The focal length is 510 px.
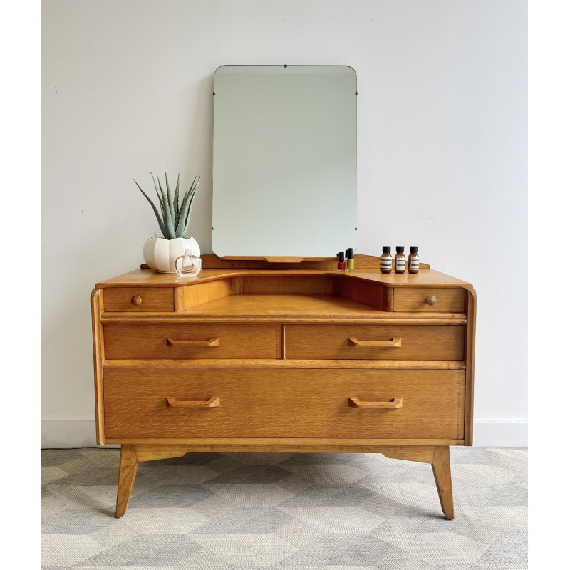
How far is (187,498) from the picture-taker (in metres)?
2.08

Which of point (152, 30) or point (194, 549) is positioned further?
point (152, 30)

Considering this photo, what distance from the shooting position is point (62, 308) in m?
2.59

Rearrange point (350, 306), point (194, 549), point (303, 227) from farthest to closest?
point (303, 227)
point (350, 306)
point (194, 549)

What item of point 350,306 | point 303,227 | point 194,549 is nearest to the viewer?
point 194,549

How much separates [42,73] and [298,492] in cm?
229

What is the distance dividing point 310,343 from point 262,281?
2.10 ft

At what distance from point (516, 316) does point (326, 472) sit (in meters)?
1.23

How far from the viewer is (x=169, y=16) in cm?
246

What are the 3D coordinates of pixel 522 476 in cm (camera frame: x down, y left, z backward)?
(85, -106, -228)

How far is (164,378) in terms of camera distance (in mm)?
1887

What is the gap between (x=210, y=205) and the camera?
2514mm

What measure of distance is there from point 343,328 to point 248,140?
1090 millimetres

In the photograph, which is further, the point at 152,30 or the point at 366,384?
the point at 152,30

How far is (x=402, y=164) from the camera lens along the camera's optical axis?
8.25ft

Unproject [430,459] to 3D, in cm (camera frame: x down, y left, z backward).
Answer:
(66, -55, -192)

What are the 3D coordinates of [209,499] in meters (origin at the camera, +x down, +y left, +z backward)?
(0.87, 0.31, -2.08)

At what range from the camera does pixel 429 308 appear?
1.90 meters

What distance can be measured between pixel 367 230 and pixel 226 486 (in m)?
1.35

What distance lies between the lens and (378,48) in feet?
8.09

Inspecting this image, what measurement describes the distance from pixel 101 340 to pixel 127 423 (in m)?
0.33

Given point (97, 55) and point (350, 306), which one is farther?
point (97, 55)

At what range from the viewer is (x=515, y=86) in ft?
8.16
